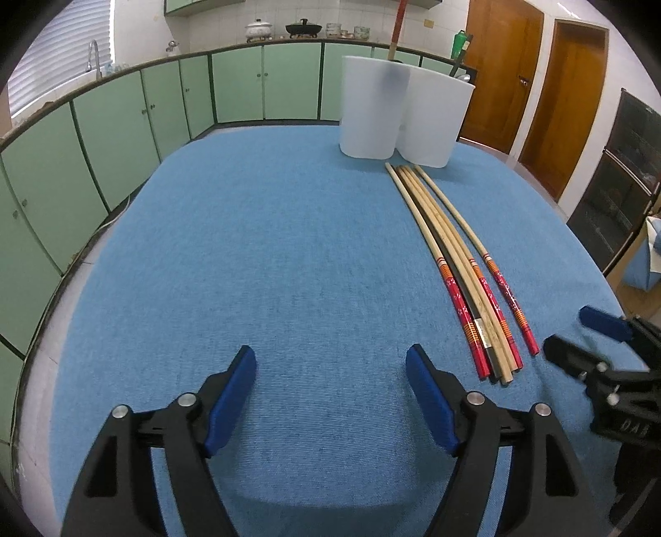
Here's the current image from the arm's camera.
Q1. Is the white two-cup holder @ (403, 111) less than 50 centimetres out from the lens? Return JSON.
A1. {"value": true}

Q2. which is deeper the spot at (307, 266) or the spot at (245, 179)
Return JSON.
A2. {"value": "spot at (245, 179)"}

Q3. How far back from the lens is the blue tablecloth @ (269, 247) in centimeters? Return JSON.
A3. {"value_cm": 17.1}

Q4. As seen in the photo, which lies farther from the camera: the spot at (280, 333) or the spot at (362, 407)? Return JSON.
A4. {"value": "spot at (280, 333)"}

